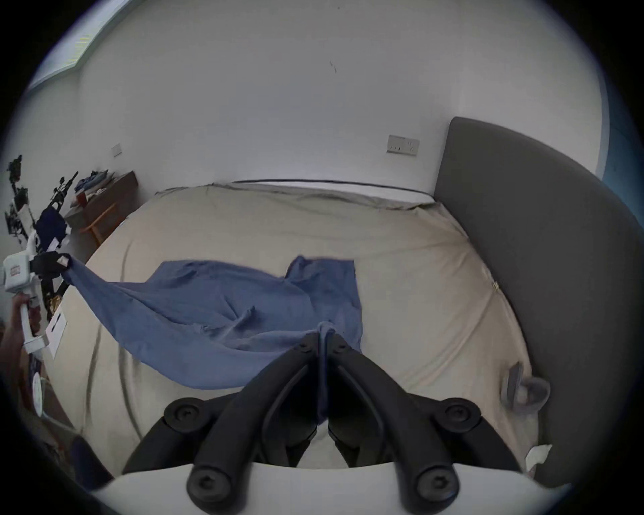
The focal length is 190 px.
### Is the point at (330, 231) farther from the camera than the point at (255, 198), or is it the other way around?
The point at (255, 198).

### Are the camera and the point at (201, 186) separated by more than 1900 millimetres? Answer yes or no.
No.

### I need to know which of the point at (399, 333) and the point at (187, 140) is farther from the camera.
The point at (187, 140).

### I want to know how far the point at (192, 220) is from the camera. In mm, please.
745 millimetres.

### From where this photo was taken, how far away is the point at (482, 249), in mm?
576 millimetres.

